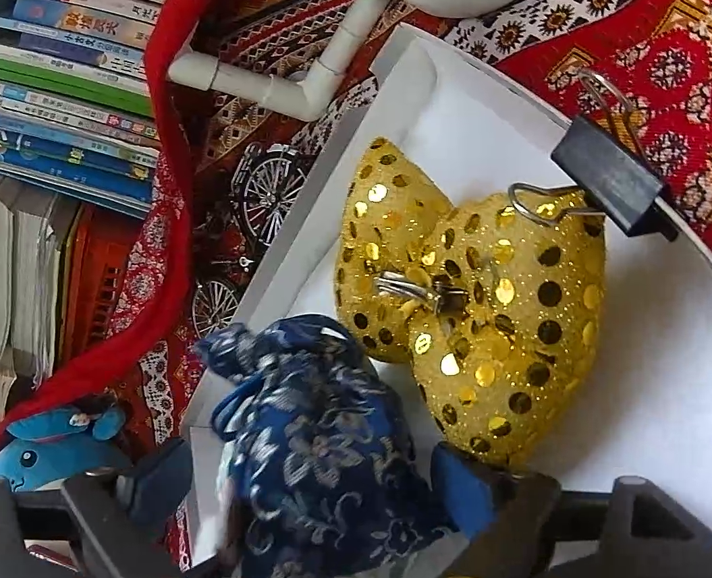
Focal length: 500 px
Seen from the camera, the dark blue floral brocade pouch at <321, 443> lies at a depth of 12.1 cm.
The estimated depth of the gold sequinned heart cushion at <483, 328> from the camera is 12.3 cm.
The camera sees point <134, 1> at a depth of 29.8 cm.
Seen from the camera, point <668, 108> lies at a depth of 12.2 cm.
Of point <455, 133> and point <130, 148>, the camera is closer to point <455, 133>.
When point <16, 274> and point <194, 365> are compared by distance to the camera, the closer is point <16, 274>.
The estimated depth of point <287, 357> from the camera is 14.5 cm.
